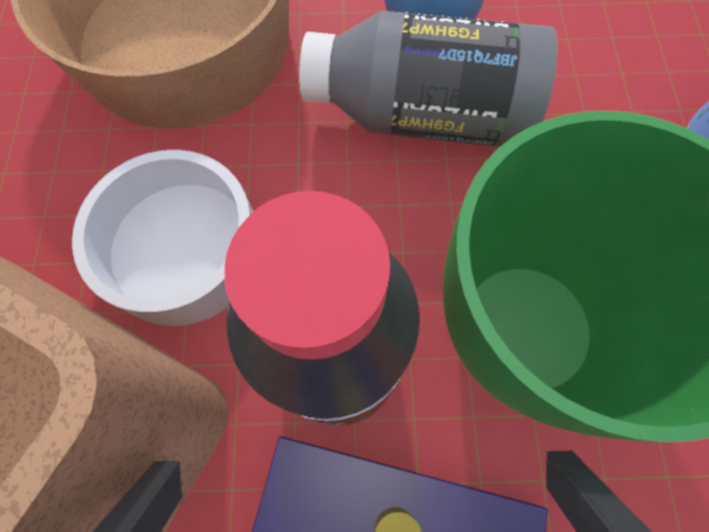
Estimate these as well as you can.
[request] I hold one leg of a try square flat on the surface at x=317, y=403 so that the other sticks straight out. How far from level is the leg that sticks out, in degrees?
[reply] 25
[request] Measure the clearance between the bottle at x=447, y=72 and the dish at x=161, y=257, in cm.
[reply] 5.0
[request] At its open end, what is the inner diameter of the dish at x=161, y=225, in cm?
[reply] 6.4
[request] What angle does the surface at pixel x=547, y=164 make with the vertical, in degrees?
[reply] 3
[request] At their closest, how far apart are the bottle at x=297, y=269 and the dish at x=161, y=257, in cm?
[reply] 2.9
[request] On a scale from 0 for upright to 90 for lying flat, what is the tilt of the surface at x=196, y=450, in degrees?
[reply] 0
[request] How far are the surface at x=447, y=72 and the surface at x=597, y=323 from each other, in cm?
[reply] 12.2
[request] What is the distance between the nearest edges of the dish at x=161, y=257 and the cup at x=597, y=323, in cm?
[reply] 8.2
